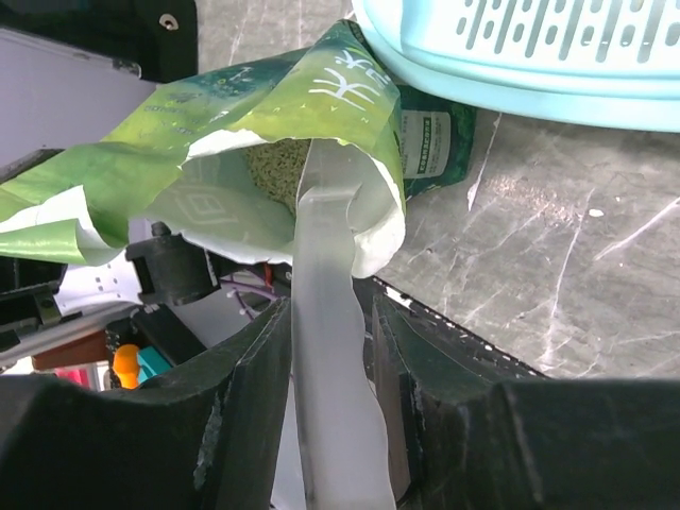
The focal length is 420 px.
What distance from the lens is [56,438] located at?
0.036m

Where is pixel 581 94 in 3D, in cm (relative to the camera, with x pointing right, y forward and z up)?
(10.2, 18.1, 7.0)

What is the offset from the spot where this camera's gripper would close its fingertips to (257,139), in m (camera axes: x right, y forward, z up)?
(-0.028, 0.003, 0.060)

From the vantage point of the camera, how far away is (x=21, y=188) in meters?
0.183

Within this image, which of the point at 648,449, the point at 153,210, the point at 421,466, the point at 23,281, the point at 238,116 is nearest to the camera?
the point at 648,449

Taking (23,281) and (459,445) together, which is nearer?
(459,445)

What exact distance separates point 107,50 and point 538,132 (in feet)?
1.467

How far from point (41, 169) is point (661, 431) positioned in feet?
0.764

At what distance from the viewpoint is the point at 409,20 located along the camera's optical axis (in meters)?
0.207

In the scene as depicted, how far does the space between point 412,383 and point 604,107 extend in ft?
0.554

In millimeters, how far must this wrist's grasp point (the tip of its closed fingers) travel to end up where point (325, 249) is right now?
23

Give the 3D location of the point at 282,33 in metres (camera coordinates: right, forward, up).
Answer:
(-0.066, 0.417, 0.221)

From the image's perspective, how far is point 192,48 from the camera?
50.8 cm

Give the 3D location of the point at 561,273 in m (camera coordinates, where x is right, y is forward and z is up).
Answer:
(0.155, 0.302, -0.015)

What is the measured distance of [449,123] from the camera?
0.292 meters

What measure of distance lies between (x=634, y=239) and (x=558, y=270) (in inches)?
2.07

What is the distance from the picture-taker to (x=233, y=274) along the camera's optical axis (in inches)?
21.32

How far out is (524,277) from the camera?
1.052 feet

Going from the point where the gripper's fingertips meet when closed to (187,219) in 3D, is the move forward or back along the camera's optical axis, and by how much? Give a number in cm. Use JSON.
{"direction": "forward", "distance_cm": 5.3}

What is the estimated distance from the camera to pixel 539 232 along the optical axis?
30.5 centimetres

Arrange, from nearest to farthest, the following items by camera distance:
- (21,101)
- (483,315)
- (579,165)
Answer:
(579,165) → (483,315) → (21,101)

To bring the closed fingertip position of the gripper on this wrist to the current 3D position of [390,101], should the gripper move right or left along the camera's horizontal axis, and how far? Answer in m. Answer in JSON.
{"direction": "right", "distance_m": 0.025}

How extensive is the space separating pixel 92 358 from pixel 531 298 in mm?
755

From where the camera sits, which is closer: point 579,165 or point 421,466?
point 421,466

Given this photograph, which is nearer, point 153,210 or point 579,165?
point 153,210

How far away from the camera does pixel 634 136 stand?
0.253 metres

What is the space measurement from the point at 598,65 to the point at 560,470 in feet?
0.617
